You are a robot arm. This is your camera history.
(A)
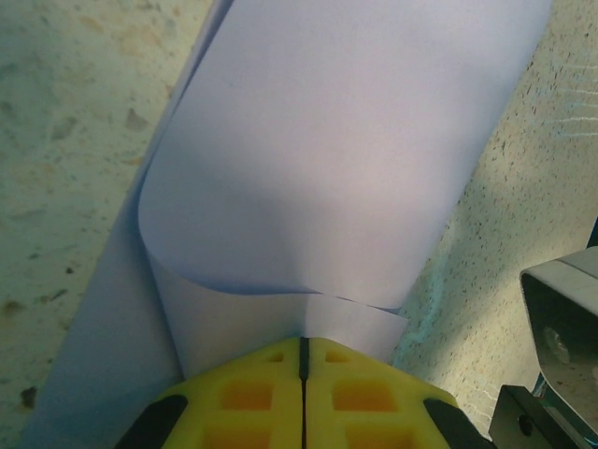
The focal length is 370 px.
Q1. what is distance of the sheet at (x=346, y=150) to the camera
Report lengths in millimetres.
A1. 83 mm

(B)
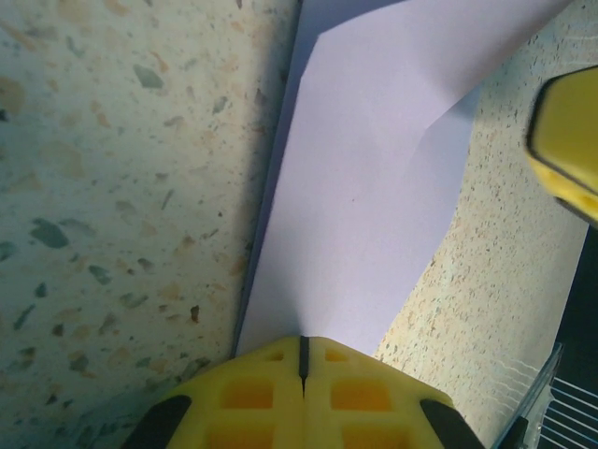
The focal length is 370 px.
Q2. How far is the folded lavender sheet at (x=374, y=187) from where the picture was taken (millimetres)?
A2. 101 mm

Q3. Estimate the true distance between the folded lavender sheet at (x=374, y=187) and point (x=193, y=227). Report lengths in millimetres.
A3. 55 mm

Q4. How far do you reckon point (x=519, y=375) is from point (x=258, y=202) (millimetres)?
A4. 398 mm

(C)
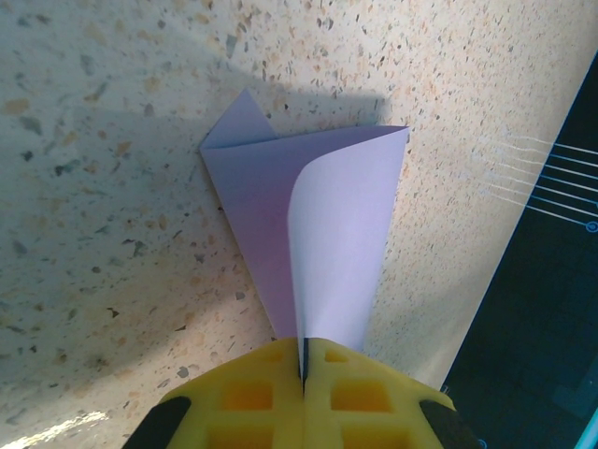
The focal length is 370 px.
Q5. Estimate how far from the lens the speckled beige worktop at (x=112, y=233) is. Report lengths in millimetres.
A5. 72 mm

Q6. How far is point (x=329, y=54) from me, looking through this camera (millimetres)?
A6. 100 mm

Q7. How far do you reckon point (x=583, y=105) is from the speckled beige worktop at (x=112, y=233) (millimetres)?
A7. 727 mm

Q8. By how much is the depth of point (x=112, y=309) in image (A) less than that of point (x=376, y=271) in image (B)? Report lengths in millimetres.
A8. 56 mm

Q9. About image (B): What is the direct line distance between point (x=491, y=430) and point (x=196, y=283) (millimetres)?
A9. 366 mm

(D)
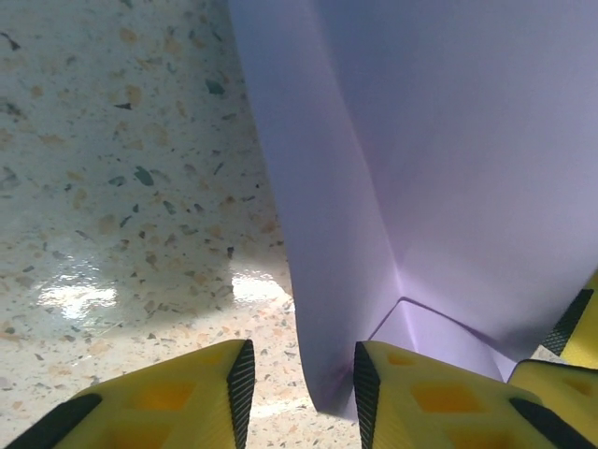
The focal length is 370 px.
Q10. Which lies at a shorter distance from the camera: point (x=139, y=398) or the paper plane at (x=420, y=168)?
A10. point (x=139, y=398)

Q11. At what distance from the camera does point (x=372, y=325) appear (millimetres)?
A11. 125 mm

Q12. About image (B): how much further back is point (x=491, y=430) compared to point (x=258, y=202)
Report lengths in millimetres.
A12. 251 mm

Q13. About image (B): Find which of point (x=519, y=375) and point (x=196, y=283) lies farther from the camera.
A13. point (x=519, y=375)

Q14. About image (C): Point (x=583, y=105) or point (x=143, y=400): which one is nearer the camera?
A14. point (x=143, y=400)

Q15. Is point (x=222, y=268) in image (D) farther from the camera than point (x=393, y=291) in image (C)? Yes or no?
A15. no

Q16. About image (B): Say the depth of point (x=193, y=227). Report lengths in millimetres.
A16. 66 mm

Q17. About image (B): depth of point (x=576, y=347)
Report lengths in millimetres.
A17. 559 mm

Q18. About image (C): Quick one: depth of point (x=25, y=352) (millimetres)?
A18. 68 mm

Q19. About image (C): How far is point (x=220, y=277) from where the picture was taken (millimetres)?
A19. 100 mm

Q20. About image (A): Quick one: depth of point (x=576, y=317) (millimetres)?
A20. 86 mm

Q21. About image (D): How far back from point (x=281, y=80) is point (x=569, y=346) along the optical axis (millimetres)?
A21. 40 mm

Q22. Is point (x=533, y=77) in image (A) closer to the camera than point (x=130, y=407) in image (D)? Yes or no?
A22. no

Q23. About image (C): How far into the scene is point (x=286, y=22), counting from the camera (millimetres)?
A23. 85 mm

